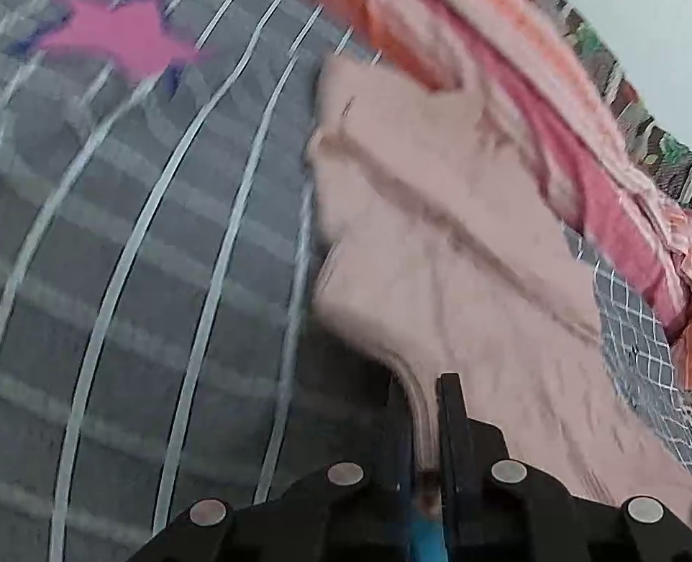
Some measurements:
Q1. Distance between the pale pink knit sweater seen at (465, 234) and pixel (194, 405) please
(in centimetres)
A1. 27.0 cm

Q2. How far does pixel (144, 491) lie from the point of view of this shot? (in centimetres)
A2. 14.8 cm

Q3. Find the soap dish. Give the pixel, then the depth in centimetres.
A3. No soap dish visible

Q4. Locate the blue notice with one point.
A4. Not in frame

